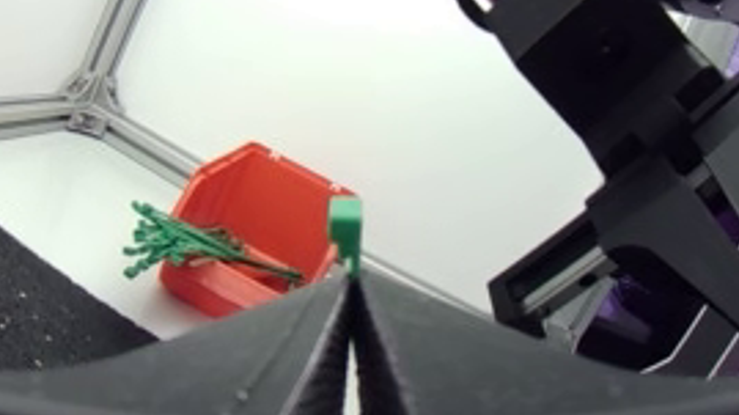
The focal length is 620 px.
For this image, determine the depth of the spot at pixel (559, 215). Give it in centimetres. Approx. 81.0 cm.
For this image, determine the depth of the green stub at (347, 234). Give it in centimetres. Approx. 11.0 cm.
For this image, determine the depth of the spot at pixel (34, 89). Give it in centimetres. Approx. 73.2 cm.
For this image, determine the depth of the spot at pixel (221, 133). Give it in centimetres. Approx. 84.3 cm.
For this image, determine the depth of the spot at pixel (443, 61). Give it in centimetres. Approx. 78.6 cm.
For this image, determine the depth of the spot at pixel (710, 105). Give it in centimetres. Approx. 16.3 cm.
